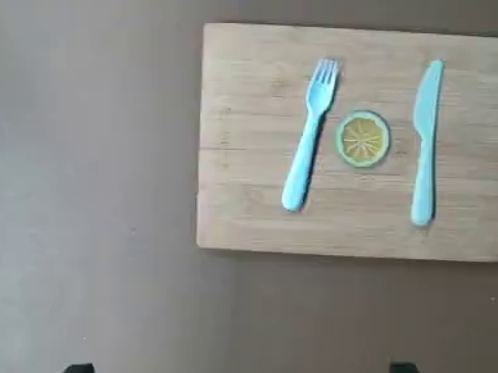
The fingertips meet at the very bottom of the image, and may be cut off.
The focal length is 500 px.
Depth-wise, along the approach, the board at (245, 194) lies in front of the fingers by 15.4 inches.
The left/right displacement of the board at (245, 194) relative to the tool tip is 0.9 inches to the left.
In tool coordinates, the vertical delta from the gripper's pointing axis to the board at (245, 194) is 0.4 inches up.
